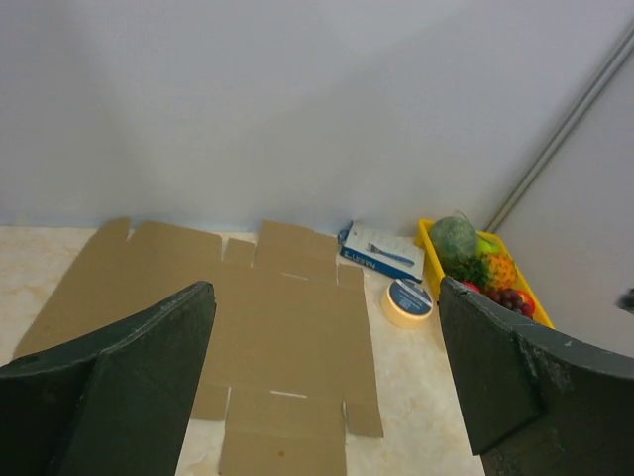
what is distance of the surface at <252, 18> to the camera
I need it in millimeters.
580 mm
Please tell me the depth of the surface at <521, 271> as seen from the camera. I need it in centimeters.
103.8 cm
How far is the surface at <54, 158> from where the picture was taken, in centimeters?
63.9 cm
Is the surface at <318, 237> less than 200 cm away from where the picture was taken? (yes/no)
Yes
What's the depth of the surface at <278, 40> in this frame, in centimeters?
61.3 cm
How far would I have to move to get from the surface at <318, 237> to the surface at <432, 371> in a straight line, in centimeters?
37.8 cm
